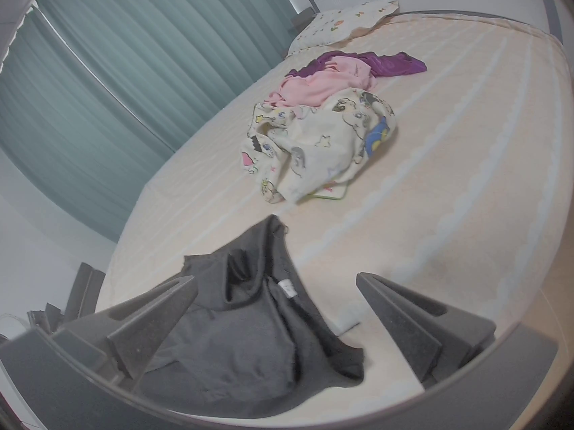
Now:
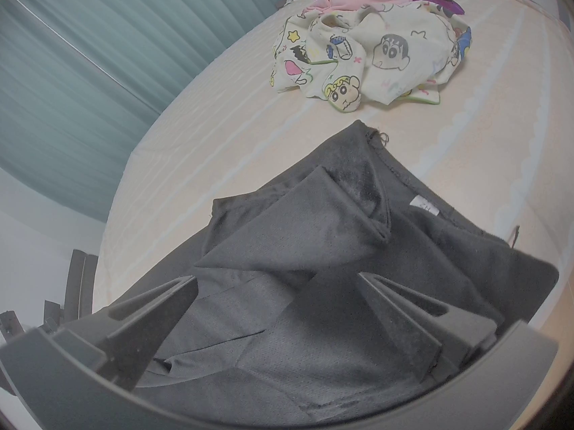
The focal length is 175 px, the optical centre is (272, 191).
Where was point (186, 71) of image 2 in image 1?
[199, 114]
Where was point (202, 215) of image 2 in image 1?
[180, 262]
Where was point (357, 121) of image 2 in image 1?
[270, 216]
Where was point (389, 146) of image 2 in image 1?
[287, 237]
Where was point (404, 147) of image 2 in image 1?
[295, 239]
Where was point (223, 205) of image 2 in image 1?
[189, 260]
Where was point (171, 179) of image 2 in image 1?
[168, 226]
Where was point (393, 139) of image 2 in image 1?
[291, 231]
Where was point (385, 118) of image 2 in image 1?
[295, 212]
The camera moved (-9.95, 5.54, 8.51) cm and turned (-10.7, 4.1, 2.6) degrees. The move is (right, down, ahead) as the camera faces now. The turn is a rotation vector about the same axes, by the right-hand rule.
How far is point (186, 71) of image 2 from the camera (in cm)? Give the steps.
Same point in image 1: (199, 114)
Lens distortion: too large to triangulate
Depth: about 113.2 cm
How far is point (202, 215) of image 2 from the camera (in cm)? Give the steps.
Same point in image 1: (180, 262)
Lens distortion: too large to triangulate
Depth: about 23.3 cm
